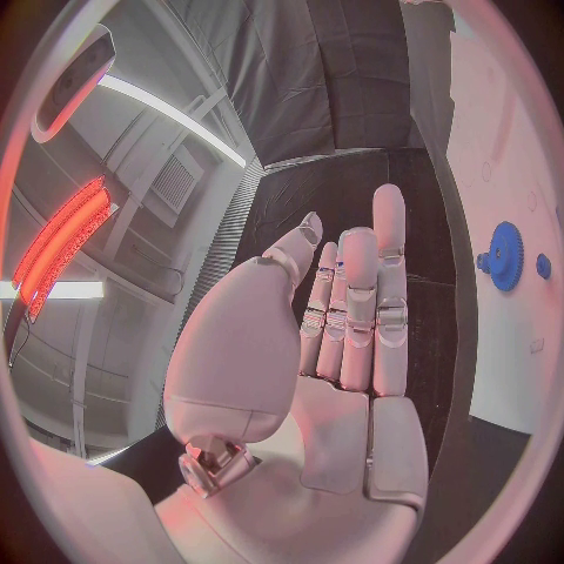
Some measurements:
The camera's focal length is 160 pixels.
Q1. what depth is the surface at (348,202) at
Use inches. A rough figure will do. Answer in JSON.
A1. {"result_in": 31}

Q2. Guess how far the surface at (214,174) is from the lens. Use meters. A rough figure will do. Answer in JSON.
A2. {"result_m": 1.63}

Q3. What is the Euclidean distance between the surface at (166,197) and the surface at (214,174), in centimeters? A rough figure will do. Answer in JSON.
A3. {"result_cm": 64}

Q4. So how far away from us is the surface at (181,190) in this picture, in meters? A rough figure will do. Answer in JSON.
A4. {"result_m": 1.33}

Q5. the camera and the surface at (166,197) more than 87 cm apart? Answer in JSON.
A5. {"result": true}

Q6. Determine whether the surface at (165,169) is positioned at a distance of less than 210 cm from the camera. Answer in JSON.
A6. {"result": true}

